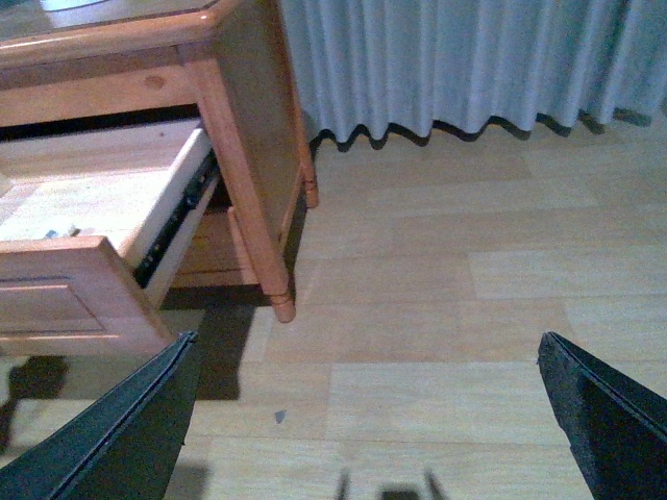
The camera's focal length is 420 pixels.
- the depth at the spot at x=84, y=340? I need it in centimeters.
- The spot at x=84, y=340 sits about 35.7 cm away.
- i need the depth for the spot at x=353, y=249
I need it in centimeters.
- Around 90.4 cm.
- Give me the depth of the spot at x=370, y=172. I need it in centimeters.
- Somewhere near 113.8 cm.
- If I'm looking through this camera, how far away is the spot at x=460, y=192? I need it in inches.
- Close to 39.6 in.
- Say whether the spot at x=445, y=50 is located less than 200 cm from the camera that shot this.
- Yep
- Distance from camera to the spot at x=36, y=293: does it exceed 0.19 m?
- Yep
